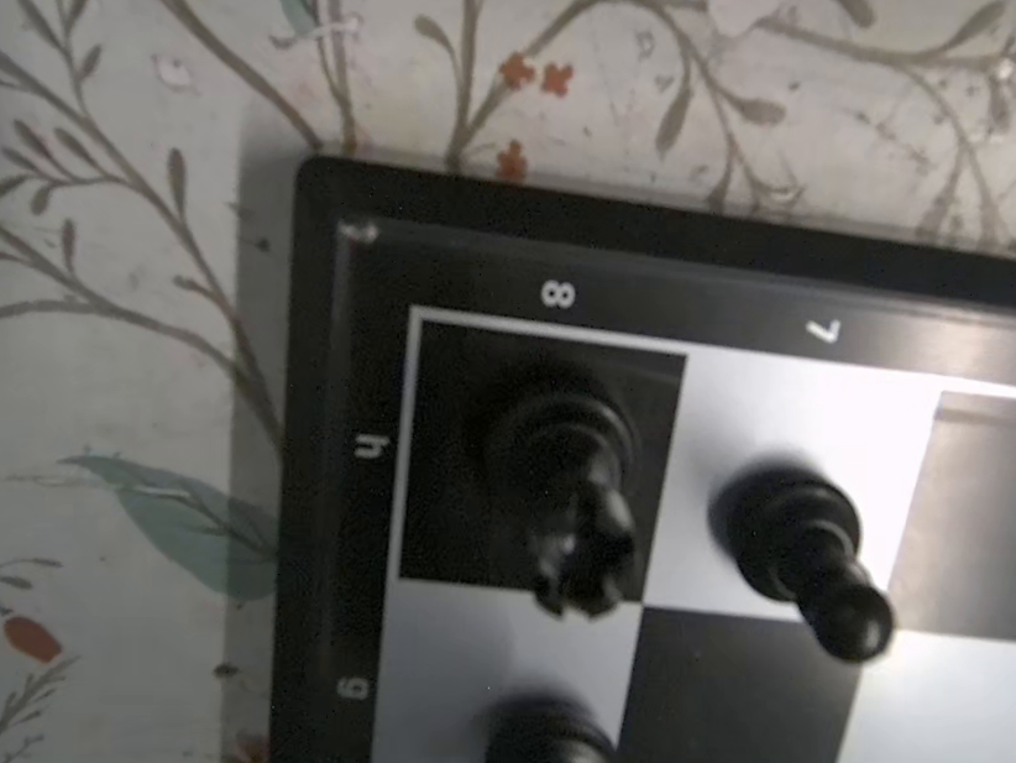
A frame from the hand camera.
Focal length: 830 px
If the robot turns its camera a little to the right, does the black pawn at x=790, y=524 move toward the middle of the view? Yes.
If a marble started at the black pawn and rolled straight toward the right edge of the photo, would it cross the photo's centre line? No.
